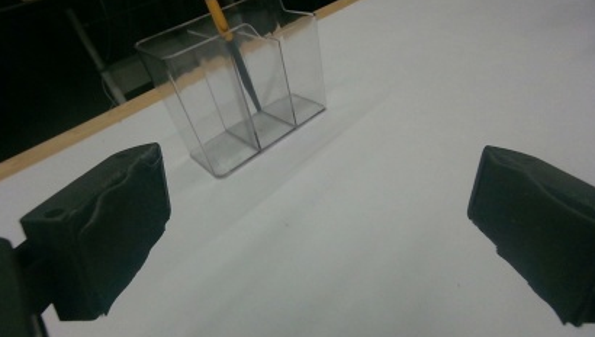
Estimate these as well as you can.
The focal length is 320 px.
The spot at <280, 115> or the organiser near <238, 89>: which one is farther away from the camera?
When the spot at <280, 115> and the organiser near <238, 89> are compared by camera distance, the farther is the spot at <280, 115>.
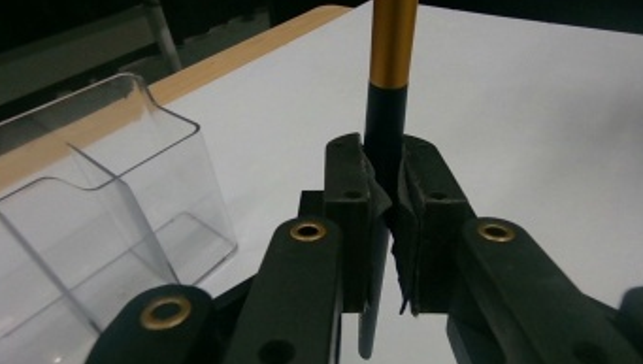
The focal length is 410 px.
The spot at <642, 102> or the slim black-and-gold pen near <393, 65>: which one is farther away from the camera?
When the spot at <642, 102> and the slim black-and-gold pen near <393, 65> are compared by camera distance, the farther is the spot at <642, 102>.
